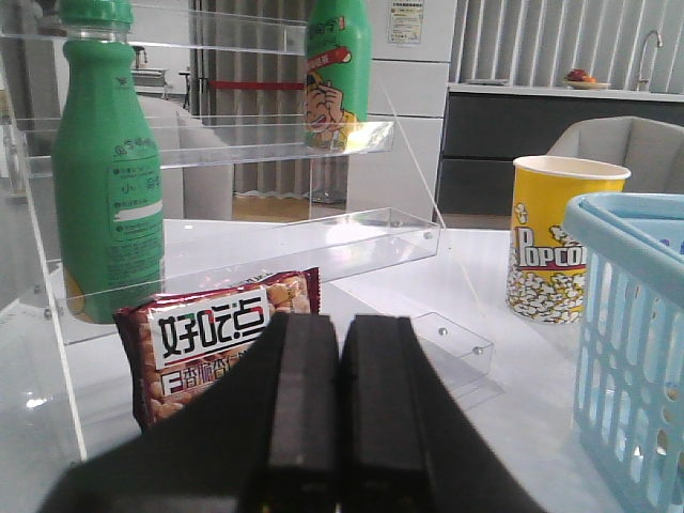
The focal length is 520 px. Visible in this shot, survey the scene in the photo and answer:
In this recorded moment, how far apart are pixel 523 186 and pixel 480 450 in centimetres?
54.5

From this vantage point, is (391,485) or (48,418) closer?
(391,485)

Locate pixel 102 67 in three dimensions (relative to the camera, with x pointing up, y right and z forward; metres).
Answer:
(0.100, -0.146, 0.320)

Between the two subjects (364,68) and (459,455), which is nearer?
(459,455)

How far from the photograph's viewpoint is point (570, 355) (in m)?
0.544

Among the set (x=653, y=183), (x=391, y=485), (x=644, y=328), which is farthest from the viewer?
(x=653, y=183)

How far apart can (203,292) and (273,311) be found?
0.050 metres

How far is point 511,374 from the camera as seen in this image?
19.93 inches

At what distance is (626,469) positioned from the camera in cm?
34.7

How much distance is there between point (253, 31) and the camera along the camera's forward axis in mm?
515

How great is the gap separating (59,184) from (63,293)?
3.15 inches

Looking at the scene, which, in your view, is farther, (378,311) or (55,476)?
(378,311)

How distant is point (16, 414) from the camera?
41.7 cm

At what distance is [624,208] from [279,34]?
0.360 meters

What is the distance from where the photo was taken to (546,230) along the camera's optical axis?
57.2 cm

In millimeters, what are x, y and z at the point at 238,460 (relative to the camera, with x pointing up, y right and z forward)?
(-28, -13, 65)

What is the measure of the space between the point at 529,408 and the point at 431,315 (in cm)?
17.9

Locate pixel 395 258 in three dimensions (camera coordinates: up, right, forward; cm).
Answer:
(-2.4, 5.0, 49.2)

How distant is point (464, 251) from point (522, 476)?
19.05 inches

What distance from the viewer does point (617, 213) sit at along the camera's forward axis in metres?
0.411

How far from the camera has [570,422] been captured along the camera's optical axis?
44.0 centimetres

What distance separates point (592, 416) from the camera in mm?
392

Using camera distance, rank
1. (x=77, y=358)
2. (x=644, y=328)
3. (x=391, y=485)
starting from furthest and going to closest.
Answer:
(x=77, y=358)
(x=644, y=328)
(x=391, y=485)
